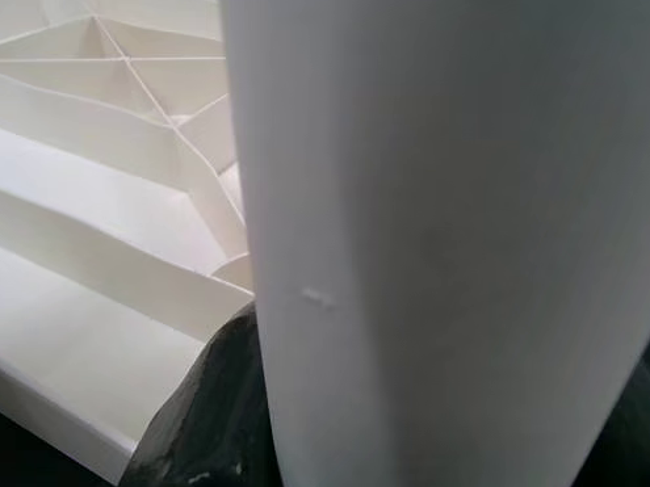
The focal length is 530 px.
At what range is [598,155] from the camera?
0.048m

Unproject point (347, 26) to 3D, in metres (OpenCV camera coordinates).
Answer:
(0.002, -0.020, 0.049)

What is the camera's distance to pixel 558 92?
46mm

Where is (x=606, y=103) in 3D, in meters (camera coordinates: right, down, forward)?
(0.025, -0.012, 0.046)

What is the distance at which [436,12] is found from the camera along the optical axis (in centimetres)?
4.5

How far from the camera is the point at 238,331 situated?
6.8cm

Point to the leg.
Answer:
(485,208)

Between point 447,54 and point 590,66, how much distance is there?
0.012 metres

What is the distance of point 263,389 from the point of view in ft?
0.204

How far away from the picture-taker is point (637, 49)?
1.76 inches

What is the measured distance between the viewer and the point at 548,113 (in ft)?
0.153

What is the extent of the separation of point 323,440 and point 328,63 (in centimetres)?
3.9

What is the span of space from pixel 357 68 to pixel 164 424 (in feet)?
0.143

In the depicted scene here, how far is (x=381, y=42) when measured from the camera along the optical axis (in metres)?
0.048

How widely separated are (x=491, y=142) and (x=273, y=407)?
0.122ft
